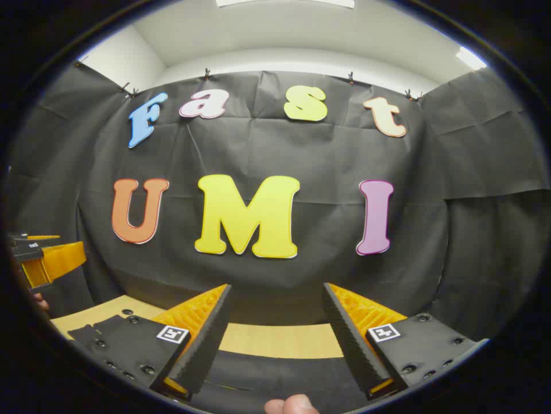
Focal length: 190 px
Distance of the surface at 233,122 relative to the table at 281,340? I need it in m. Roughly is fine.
0.98 m
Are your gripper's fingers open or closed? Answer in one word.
Open
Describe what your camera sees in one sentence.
Through a round fisheye view, colorful letters spelling "Fast UMI" hang on a black cloth backdrop, with two black and orange gripper fingers in front over a light wooden surface.
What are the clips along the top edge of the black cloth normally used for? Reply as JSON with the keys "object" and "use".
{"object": "clips", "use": "holding fabric or sheets in place"}
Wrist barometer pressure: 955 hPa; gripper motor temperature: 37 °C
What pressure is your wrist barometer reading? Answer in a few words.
955 hPa
